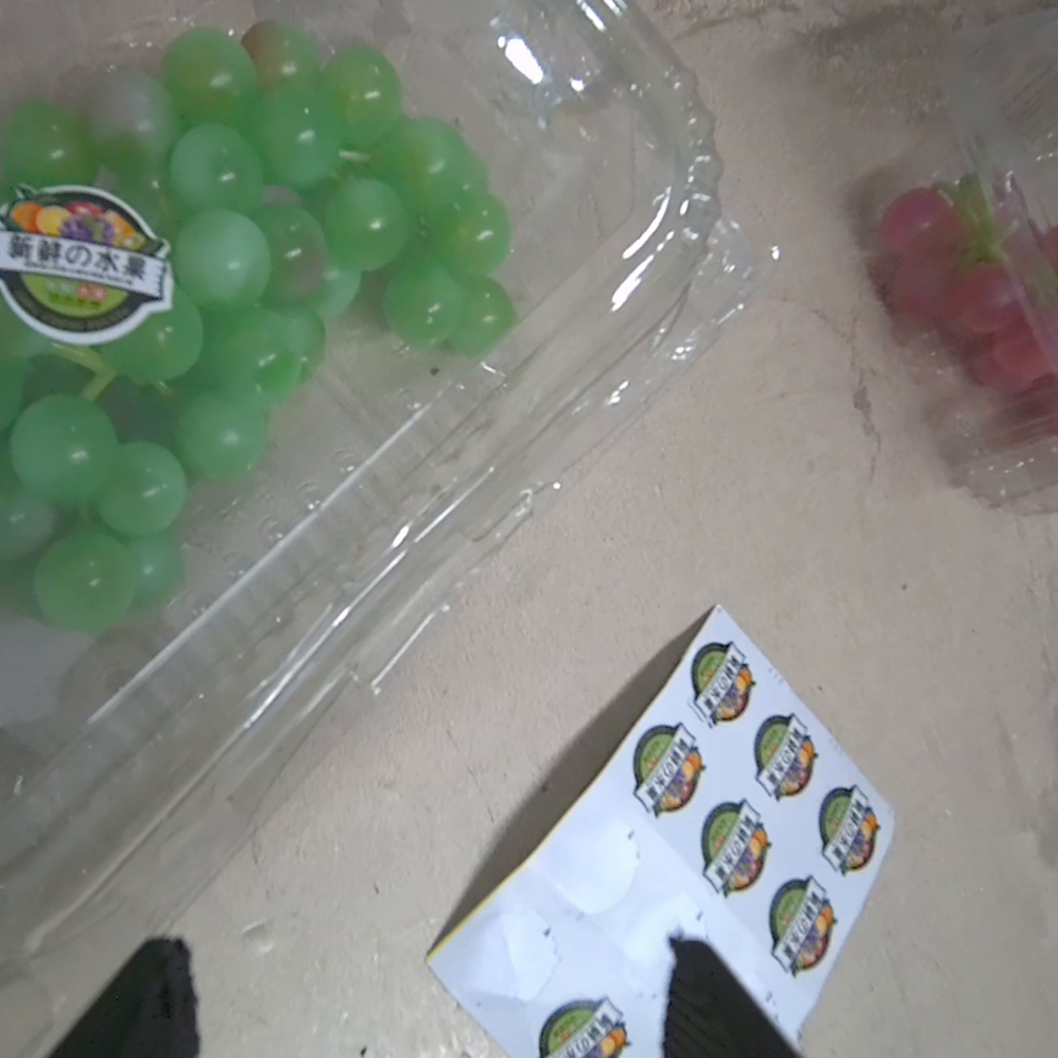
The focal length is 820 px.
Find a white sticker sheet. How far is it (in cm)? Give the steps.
Pixel: (734, 862)
Edge pixels: (567, 812), (809, 1011)
Apparent span = √((809 − 567)² + (1011 − 812)²) = 313 px
Actual span ≈ 7.8 cm
Depth = focal length × actual span ÷ apparent span = 820 × 7.8 ÷ 313 = 20.4 cm
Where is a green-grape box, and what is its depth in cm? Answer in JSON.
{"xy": [444, 517], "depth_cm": 21.0}
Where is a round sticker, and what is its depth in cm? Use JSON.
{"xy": [73, 263], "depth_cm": 11.5}
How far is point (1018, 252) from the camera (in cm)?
22.2
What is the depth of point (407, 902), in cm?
19.1
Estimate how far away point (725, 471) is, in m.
0.235
